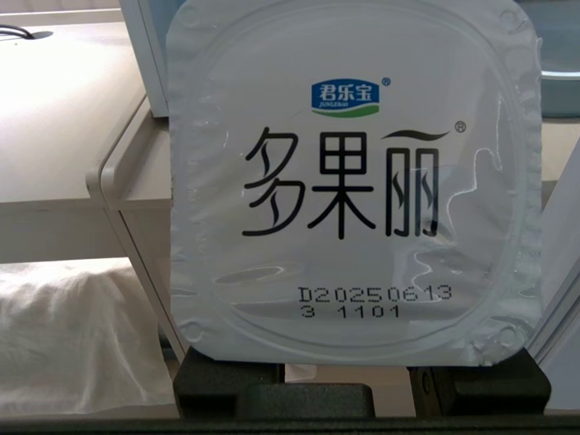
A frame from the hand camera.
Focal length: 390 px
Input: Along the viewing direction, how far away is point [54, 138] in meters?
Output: It's 0.53 m away.
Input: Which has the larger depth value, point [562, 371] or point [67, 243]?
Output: Point [67, 243] sits farther back.
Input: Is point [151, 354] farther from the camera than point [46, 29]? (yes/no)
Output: No
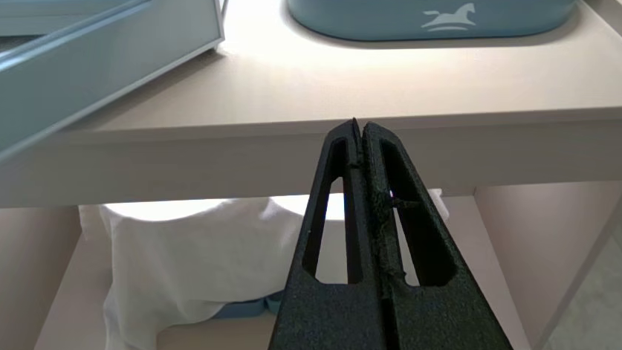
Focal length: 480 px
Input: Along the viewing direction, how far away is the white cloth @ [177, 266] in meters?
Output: It's 0.72 m away.
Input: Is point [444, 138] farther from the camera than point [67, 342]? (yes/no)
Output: No
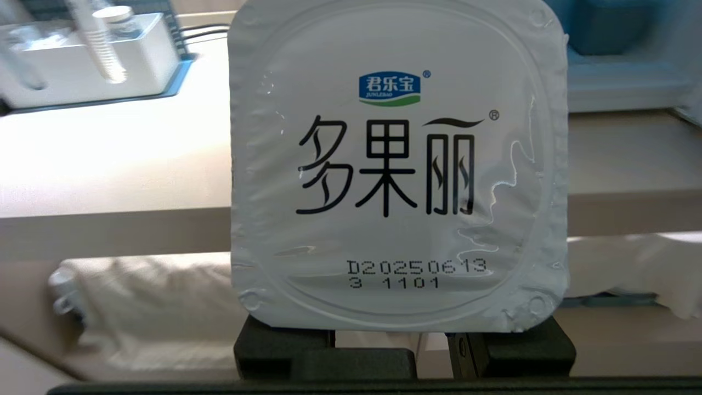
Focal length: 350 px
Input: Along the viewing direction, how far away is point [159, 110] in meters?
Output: It's 0.63 m away.
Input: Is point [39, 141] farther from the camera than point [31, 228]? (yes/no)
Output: Yes
